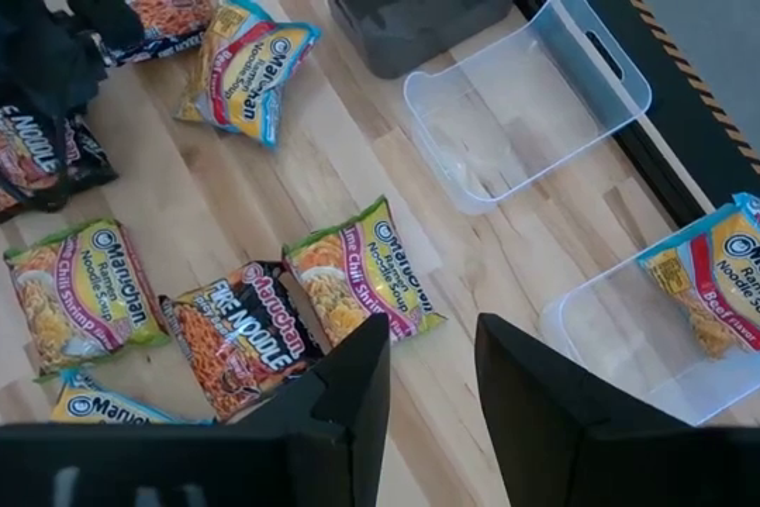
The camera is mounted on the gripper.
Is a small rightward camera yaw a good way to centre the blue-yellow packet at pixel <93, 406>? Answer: no
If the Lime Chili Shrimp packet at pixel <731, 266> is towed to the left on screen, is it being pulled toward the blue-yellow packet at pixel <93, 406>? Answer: yes
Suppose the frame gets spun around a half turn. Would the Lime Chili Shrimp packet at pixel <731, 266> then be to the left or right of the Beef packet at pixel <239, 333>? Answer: left
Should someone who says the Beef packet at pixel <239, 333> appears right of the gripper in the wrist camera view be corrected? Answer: yes
